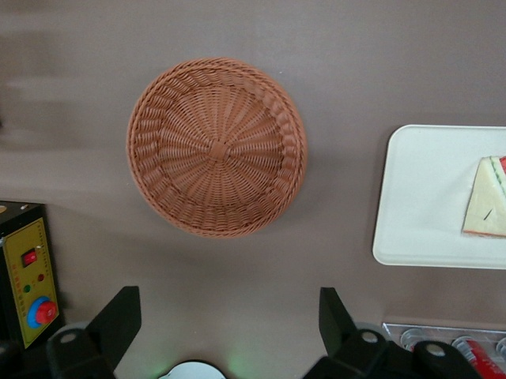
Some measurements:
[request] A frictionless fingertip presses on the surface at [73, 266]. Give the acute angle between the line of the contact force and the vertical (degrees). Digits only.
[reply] 0
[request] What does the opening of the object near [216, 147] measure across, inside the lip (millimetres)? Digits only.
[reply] 273
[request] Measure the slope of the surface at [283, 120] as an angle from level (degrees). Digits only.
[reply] 65
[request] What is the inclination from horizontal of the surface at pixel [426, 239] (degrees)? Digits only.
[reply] 0
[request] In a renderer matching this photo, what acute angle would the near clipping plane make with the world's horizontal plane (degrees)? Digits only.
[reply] 17
